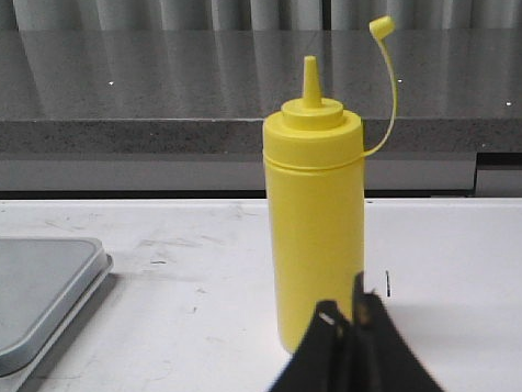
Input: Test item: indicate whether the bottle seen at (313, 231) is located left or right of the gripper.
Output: left
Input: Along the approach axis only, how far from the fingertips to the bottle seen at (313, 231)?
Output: 8 inches
